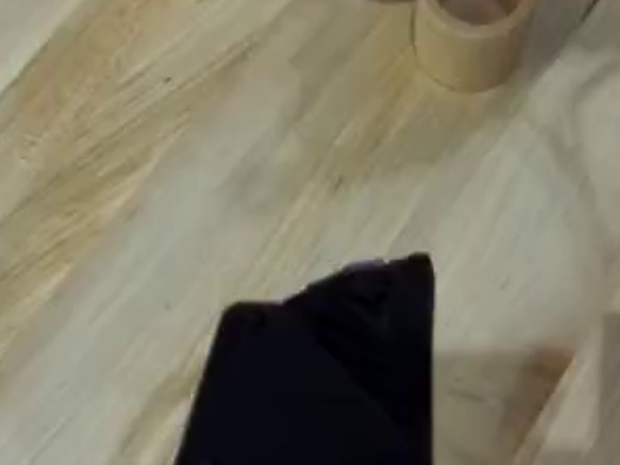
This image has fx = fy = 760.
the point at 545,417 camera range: 35 centimetres
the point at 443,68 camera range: 38 centimetres
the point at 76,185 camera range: 40 centimetres
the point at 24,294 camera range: 39 centimetres
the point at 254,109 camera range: 41 centimetres
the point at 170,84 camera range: 41 centimetres
